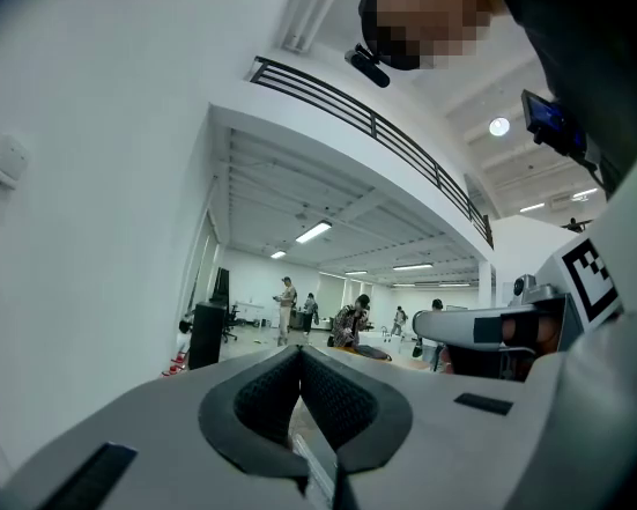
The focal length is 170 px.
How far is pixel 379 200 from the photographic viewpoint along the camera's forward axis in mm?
2231

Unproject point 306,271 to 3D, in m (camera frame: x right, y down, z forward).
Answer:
(-0.440, 0.622, 6.661)

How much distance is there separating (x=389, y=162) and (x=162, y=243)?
7.394 feet

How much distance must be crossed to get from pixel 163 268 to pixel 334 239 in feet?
12.078

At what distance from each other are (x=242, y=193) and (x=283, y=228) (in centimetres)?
151.0

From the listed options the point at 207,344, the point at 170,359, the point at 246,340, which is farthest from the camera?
the point at 246,340

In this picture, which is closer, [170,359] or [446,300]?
[170,359]

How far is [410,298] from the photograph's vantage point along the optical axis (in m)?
6.266

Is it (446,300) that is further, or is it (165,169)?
(446,300)

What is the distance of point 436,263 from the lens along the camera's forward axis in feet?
15.606

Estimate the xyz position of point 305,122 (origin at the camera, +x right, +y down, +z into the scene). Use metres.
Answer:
(-0.084, -1.161, 1.320)

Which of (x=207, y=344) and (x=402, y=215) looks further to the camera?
(x=402, y=215)

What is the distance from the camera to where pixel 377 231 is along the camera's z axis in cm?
352.7

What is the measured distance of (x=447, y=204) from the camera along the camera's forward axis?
93.51 inches

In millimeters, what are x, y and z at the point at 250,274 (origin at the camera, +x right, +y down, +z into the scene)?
(-2374, 684, 5761)

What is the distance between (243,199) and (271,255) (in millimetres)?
3292

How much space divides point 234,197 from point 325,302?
177.18 inches

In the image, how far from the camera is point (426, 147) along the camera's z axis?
9.943ft

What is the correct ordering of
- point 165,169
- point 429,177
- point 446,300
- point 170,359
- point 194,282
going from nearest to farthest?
point 165,169 → point 170,359 → point 429,177 → point 194,282 → point 446,300

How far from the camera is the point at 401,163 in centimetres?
189.0

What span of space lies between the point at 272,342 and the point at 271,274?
8.098ft

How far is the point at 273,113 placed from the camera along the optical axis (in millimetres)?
1187

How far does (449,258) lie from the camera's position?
434.1 cm
